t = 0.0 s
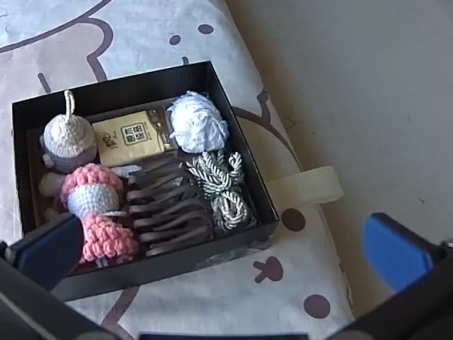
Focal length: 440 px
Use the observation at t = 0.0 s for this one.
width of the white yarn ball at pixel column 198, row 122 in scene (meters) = 0.051
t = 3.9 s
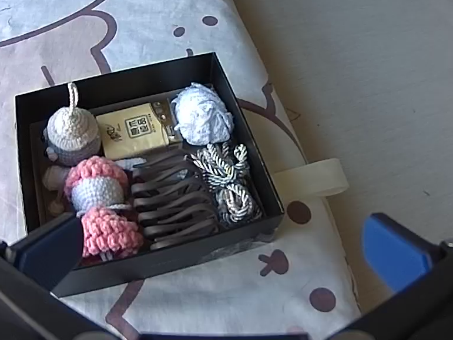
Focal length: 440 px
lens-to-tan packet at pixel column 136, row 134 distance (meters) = 0.407
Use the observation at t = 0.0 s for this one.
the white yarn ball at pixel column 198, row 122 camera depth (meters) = 0.392
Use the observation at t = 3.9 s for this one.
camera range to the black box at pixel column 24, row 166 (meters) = 0.353
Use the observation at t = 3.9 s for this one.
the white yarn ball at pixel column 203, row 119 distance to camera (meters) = 0.386
